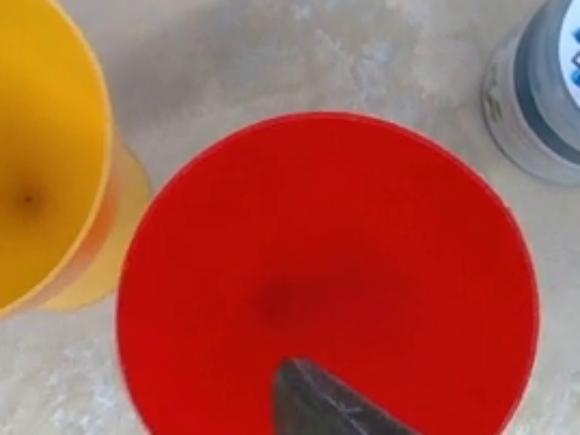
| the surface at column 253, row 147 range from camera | 19.5cm |
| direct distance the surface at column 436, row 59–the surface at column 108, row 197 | 19.6cm |
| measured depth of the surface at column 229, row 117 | 36.1cm |
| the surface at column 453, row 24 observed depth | 37.1cm |
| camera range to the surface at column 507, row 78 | 33.5cm |
